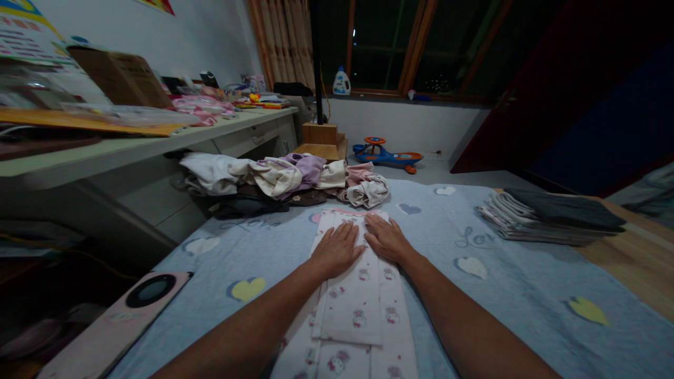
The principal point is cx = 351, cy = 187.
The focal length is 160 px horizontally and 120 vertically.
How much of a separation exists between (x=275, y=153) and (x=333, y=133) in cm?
43.9

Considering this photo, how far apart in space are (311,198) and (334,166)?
5.98 inches

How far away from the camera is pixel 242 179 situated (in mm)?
465

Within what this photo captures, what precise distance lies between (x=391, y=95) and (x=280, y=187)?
2029mm

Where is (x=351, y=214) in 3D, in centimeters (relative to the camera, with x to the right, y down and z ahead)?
(0.1, 10.9, 49.0)

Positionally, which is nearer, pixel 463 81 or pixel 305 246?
pixel 305 246

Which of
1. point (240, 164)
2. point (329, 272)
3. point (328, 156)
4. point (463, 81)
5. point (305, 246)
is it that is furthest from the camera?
point (463, 81)

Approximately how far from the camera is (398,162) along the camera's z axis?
1941 mm

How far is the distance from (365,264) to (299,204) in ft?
0.935

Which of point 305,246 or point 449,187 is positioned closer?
point 305,246

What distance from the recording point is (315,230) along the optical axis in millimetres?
430

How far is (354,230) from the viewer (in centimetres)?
40.8

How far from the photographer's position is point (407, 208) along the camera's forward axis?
546mm

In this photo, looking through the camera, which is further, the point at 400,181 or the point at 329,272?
the point at 400,181

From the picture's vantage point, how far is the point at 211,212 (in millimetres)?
454

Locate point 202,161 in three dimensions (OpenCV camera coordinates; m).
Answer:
(-0.360, -0.081, 0.395)

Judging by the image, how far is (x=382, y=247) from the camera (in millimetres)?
353

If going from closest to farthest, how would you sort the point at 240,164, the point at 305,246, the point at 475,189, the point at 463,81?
the point at 305,246
the point at 240,164
the point at 475,189
the point at 463,81

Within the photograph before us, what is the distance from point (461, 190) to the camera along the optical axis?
0.622 m

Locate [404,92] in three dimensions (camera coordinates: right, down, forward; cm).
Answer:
(57.6, -136.2, 176.8)

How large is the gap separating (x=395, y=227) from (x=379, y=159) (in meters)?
1.664

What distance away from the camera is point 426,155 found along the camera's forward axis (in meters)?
2.266

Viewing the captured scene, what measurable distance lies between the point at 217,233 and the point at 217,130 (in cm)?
38.7
